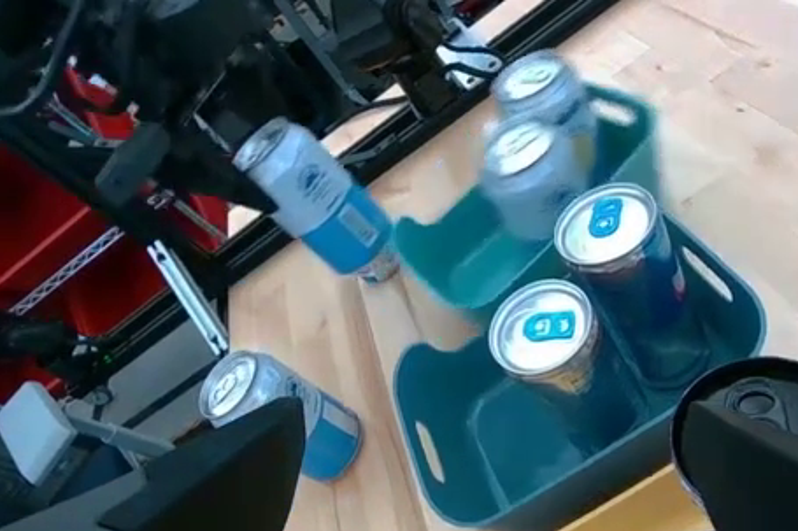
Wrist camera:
Prompt: Is the can right of the gripper or left of it? Use a full sentence.
Response: Aligning the TCP with the can requires a shift to the left.

Prompt: If the gripper moves 0.1 m in the direction it points, is it still short of the can, or not? Answer yes or no.
Response: yes

